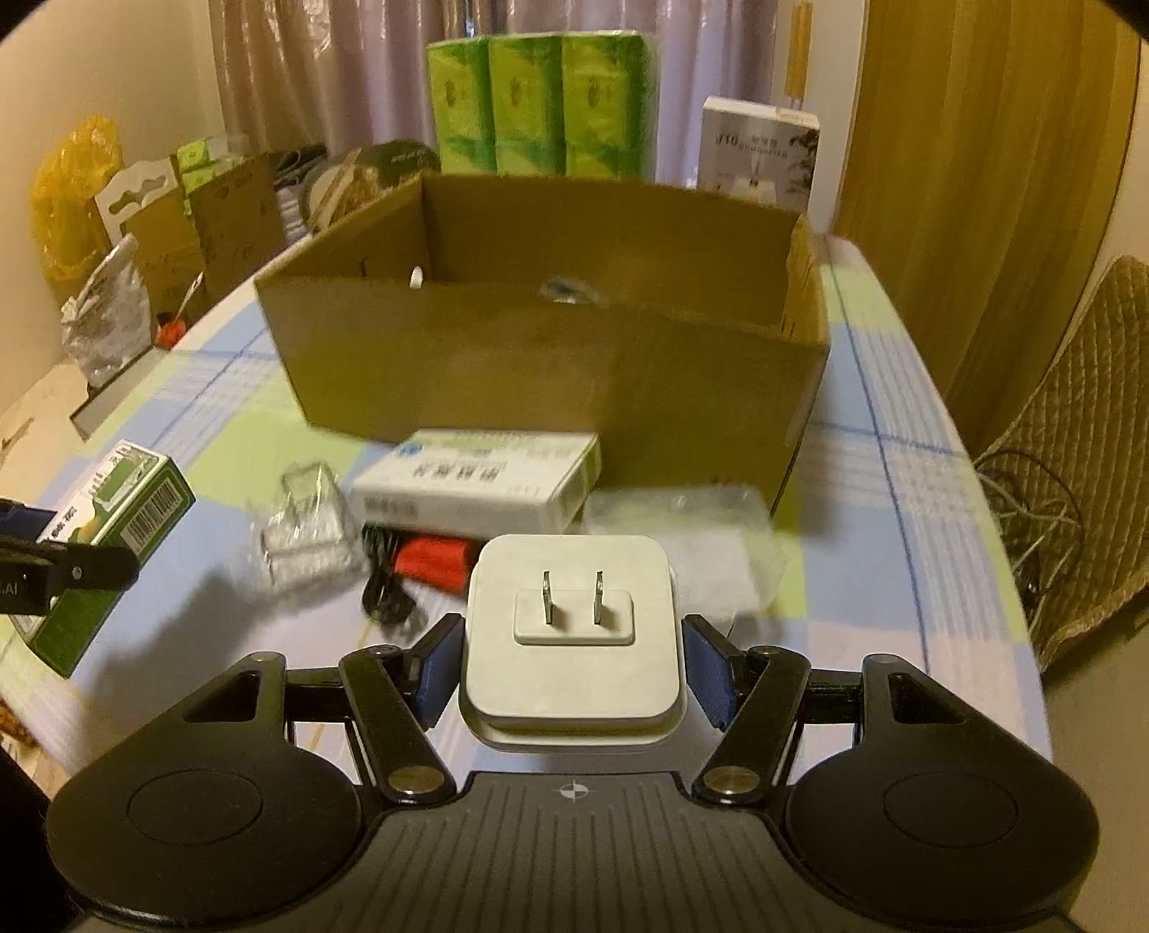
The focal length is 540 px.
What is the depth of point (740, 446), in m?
0.26
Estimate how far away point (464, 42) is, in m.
0.42
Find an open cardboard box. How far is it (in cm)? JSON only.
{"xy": [545, 358], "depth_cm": 26.0}
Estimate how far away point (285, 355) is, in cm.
31.8
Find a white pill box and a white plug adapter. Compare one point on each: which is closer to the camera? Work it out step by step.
White pill box: pixel (477, 481), depth ≈ 25.8 cm
White plug adapter: pixel (570, 646), depth ≈ 11.9 cm
Comparison: 11.9 < 25.8
Closer: white plug adapter
